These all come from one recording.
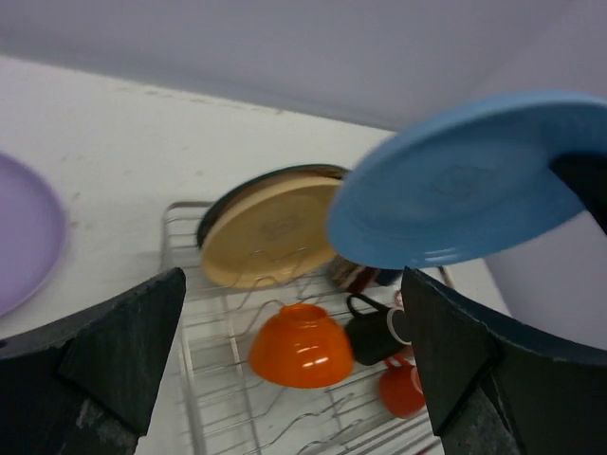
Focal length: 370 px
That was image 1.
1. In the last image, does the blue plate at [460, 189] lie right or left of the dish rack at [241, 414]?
Right
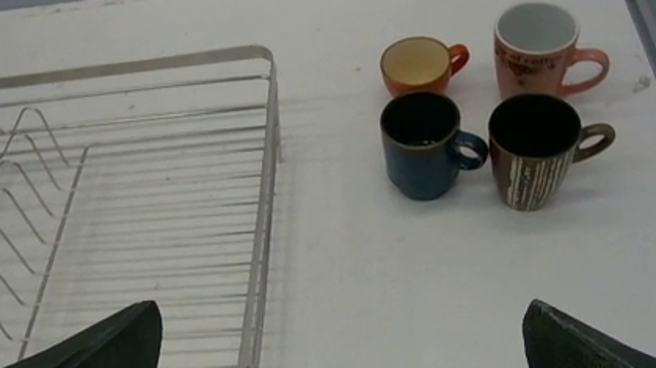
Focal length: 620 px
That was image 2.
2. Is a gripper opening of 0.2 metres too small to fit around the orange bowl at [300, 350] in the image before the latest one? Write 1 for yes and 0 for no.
0
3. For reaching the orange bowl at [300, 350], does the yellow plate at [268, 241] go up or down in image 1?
Down
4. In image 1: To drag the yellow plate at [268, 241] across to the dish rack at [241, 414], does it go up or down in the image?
Down
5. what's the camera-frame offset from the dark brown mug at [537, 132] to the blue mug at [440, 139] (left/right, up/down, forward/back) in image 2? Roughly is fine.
Left: 0.07 metres, down: 0.00 metres and forward: 0.03 metres
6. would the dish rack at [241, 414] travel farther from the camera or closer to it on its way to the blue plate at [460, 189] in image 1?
Closer
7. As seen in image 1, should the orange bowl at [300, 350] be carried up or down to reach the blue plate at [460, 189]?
Up
